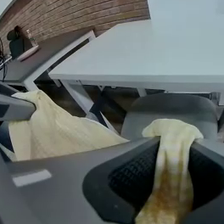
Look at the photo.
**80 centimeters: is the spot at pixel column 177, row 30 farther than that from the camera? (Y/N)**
N.

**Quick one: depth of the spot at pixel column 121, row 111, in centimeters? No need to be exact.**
About 67 centimeters.

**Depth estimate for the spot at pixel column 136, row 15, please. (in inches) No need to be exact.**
About 33 inches.

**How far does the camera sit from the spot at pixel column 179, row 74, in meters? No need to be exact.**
About 0.25 meters.

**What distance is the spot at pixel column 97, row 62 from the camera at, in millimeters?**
About 453 millimeters.

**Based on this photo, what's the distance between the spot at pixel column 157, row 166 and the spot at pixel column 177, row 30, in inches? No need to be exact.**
About 21 inches.

